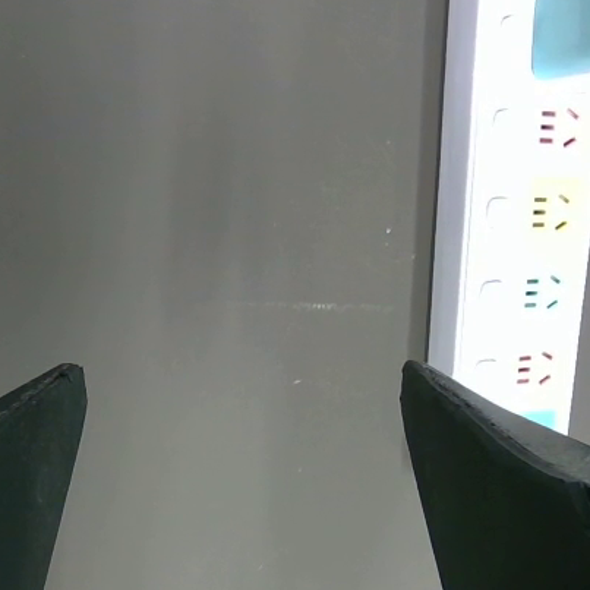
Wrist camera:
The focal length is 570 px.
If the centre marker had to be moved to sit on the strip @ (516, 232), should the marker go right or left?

right

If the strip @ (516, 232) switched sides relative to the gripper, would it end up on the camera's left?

yes

